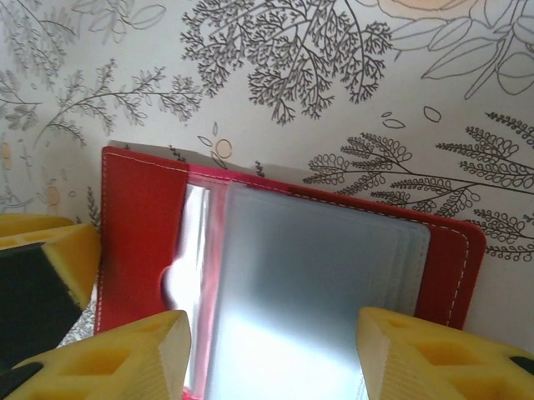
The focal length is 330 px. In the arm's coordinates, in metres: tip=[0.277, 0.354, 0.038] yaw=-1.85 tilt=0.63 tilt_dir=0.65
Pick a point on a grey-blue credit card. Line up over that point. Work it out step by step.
Grey-blue credit card: at (317, 283)
Going straight down, the gripper lands at: (301, 300)
Offset right in the image ≈ 0.006 m
Offset up in the image ≈ 0.007 m
Image right, in the arm's axes = (cos(yaw), sin(yaw)) = (cos(-1.85), sin(-1.85)) = (-0.276, -0.961)
Image up, in the arm's axes = (-sin(yaw), cos(yaw)) = (0.961, -0.276)
Move = offset right · image right + offset up · image up = 0.006 · (-0.276, -0.961) + 0.007 · (0.961, -0.276) = (0.005, -0.008) m
New position = tip + move = (0.277, 0.354) + (0.005, -0.008) = (0.282, 0.346) m
Distance to move = √(0.005² + (-0.008)²) = 0.009 m
Lined up before the move (within 0.02 m)? 0.009 < 0.02, so yes
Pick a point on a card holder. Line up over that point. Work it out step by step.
Card holder: at (142, 200)
Going straight down, the gripper lands at: (301, 300)
Offset right in the image ≈ -0.077 m
Offset up in the image ≈ 0.032 m
Image right, in the arm's axes = (cos(yaw), sin(yaw)) = (cos(-1.85), sin(-1.85)) = (-0.276, -0.961)
Image up, in the arm's axes = (-sin(yaw), cos(yaw)) = (0.961, -0.276)
Move = offset right · image right + offset up · image up = -0.077 · (-0.276, -0.961) + 0.032 · (0.961, -0.276) = (0.052, 0.065) m
New position = tip + move = (0.277, 0.354) + (0.052, 0.065) = (0.329, 0.419) m
Distance to move = √(0.052² + 0.065²) = 0.083 m
Lined up before the move (within 0.02 m)? 0.083 ≥ 0.02, so no
